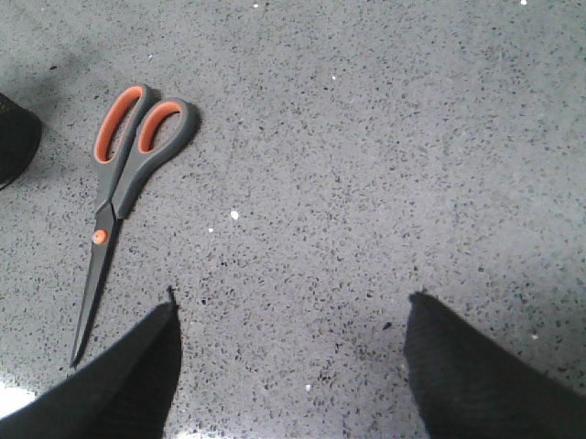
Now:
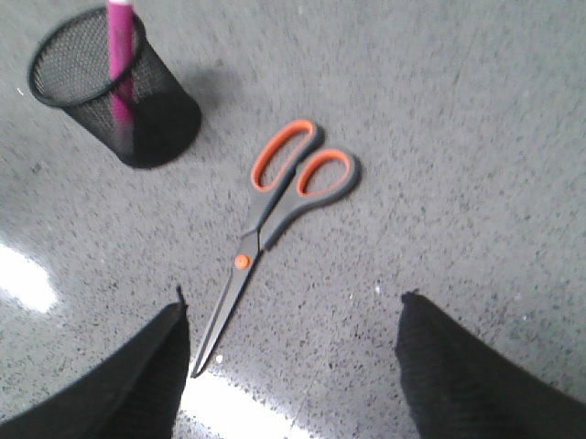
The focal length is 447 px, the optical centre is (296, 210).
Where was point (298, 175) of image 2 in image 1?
[138, 136]
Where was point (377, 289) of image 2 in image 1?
[234, 214]
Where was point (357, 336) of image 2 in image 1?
[224, 264]
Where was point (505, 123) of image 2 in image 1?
[317, 27]
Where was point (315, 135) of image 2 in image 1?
[146, 95]
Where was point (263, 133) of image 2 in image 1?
[103, 115]
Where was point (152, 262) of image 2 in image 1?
[18, 273]
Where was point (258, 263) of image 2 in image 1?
[119, 234]
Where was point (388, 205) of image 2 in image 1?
[230, 136]
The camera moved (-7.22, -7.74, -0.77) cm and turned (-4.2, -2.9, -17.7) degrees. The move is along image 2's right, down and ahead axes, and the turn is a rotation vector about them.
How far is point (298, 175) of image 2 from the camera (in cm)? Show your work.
Match in image 1: (138, 136)
Lens distortion: small
With the camera's turn undone = (138, 136) rotated by (4.2, 2.9, 17.7) degrees = (195, 62)
Shift in y = 62 − 175 = -113 px
Pixels from centre = 62 − 210 = -148 px
Depth = (focal length × move down − pixels from centre × move ahead) ÷ shift = (447 × (-7.74) − (-148) × (-0.77)) ÷ (-113) = (-3459.78 − 113.96) ÷ (-113) = -3573.74 ÷ (-113) = 31.6 cm
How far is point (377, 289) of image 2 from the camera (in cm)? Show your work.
Match in image 1: (234, 214)
Lens distortion: small
With the camera's turn undone = (234, 214) rotated by (4.2, 2.9, 17.7) degrees = (263, 166)
Shift in y = 166 − 289 = -123 px
Pixels from centre = 166 − 210 = -44 px
Depth = (focal length × move down − pixels from centre × move ahead) ÷ shift = (447 × (-7.74) − (-44) × (-0.77)) ÷ (-123) = (-3459.78 − 33.88) ÷ (-123) = -3493.66 ÷ (-123) = 28.4 cm
